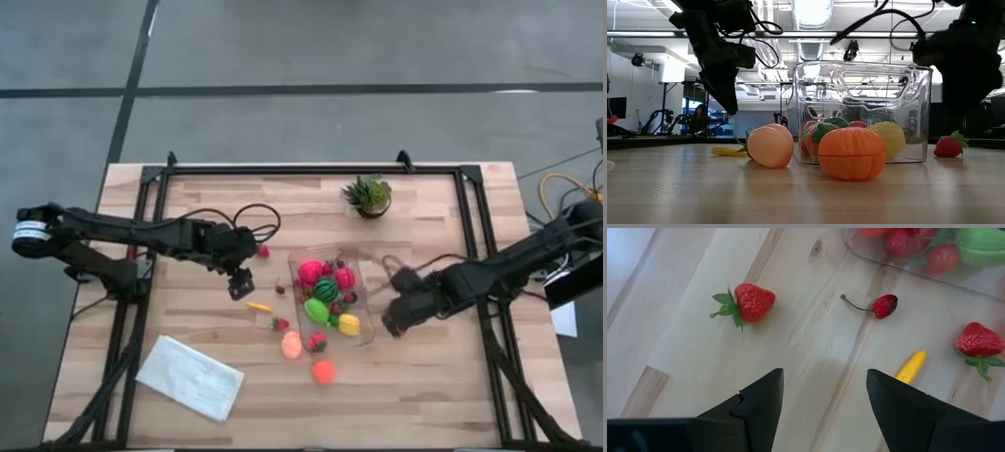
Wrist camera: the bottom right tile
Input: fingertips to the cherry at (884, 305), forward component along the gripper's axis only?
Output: 7.9 cm
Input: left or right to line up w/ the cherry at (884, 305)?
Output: right
